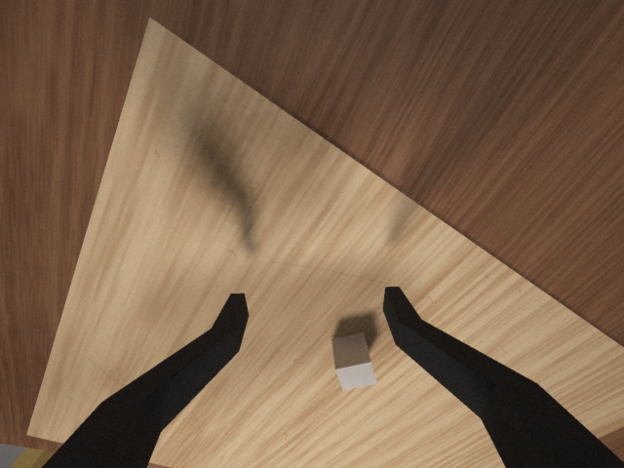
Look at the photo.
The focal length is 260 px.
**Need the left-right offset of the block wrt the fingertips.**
1.9 cm to the right.

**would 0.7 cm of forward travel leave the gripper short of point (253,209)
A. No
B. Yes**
B

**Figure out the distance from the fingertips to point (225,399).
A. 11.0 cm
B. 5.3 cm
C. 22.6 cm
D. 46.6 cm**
A

